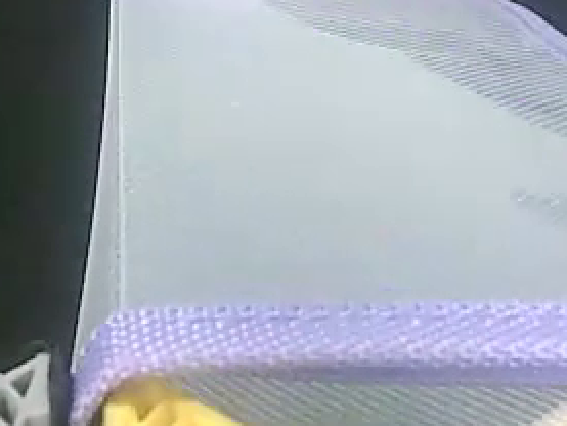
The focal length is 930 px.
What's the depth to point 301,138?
25.9 cm.
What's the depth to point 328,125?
26.4 cm.
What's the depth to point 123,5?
28.1 cm.
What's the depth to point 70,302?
23.0 cm.
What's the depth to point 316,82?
27.7 cm.
